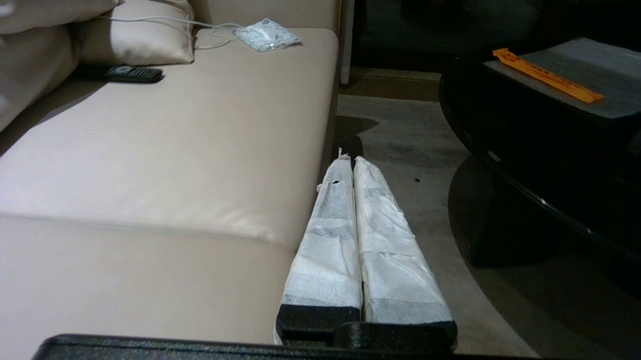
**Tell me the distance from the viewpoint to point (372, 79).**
67.6 inches

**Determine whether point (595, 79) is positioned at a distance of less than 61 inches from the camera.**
Yes

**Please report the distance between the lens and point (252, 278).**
14.3 inches

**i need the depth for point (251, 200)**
17.7 inches

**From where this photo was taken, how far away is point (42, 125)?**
22.5 inches

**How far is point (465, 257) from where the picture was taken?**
35.5 inches

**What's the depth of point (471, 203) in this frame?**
41.6 inches

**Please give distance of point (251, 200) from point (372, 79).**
56.9 inches

